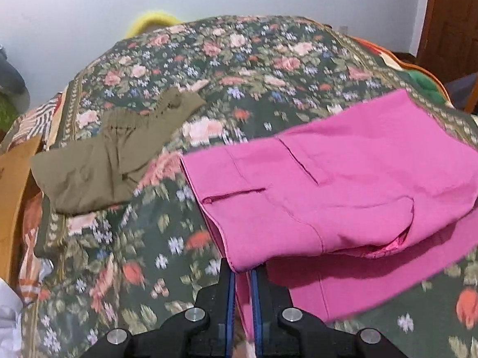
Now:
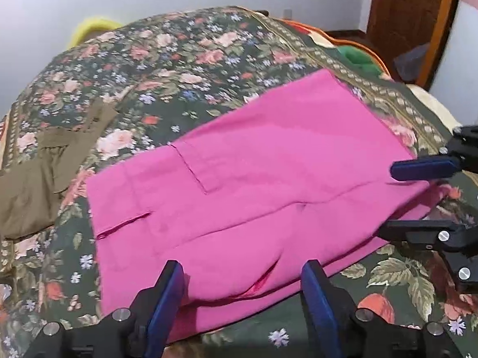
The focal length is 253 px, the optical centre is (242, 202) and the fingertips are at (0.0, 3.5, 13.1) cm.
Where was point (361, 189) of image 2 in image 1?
[451, 194]
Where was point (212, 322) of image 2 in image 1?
[342, 308]
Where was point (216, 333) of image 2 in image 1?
[349, 320]
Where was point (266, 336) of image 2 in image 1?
[395, 321]
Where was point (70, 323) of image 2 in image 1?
[153, 311]
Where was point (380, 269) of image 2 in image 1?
[470, 271]
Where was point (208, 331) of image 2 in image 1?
[341, 319]
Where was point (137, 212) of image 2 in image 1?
[248, 187]
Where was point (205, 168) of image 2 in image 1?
[312, 162]
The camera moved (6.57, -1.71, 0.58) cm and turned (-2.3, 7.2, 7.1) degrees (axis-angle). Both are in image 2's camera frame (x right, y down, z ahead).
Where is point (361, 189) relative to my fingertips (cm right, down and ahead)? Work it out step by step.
Same point in image 1: (451, 194)
Lens distortion: too large to triangulate
Depth ≈ 17.8 cm
Right of the camera ≈ 9.1 cm
Down from the camera ≈ -1.0 cm
From the fingertips = (right, down, depth) − fingertips = (9.1, -1.0, 17.8) − (0.0, 3.5, 13.1) = (9.1, -4.5, 4.7) cm
Between the fingers? no
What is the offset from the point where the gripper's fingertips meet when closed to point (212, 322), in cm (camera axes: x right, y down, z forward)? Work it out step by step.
Same point in image 1: (342, 308)
Lens distortion: too large to triangulate
Depth ≈ 12.4 cm
Right of the camera ≈ -1.6 cm
Down from the camera ≈ 6.4 cm
From the fingertips = (right, down, depth) − fingertips = (-1.6, 6.4, 12.4) − (0.0, 3.5, 13.1) = (-1.6, 2.9, -0.7) cm
Between the fingers? no
